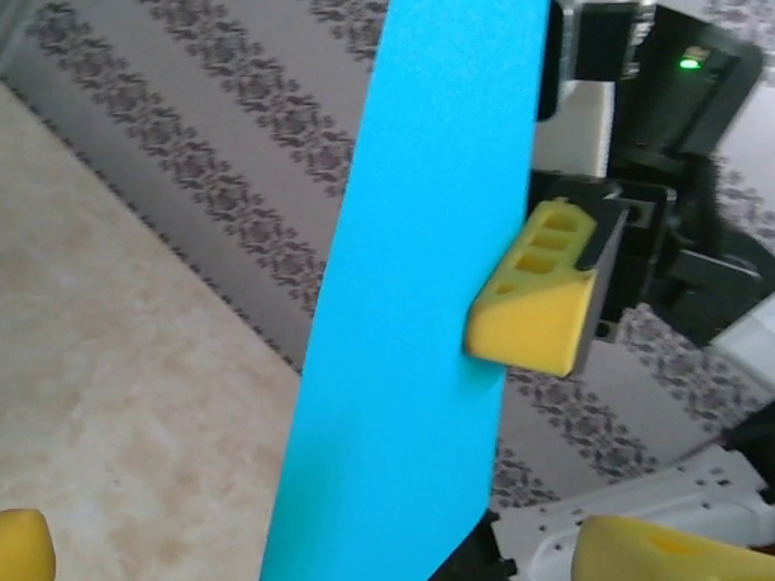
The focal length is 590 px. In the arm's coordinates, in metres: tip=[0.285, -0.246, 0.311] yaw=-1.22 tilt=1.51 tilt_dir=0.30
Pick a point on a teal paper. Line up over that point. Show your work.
Teal paper: at (385, 479)
Going straight down, the gripper lands: below the picture
Gap right in the picture ≈ 0.035 m
Gap up in the picture ≈ 0.045 m
Picture right, in the arm's axes = (cos(yaw), sin(yaw)) = (cos(-1.22), sin(-1.22)) = (0.344, -0.939)
Picture up, in the arm's axes = (-sin(yaw), cos(yaw)) = (0.939, 0.344)
Move = gap right · picture right + gap up · picture up = 0.035 · (0.344, -0.939) + 0.045 · (0.939, 0.344) = (0.054, -0.017) m
Target = tip + move = (0.285, -0.246) + (0.054, -0.017) = (0.339, -0.263) m
Distance to move = √(0.054² + (-0.017)²) = 0.057 m
Lined up before the move (within 0.02 m)? 0.057 ≥ 0.02, so no
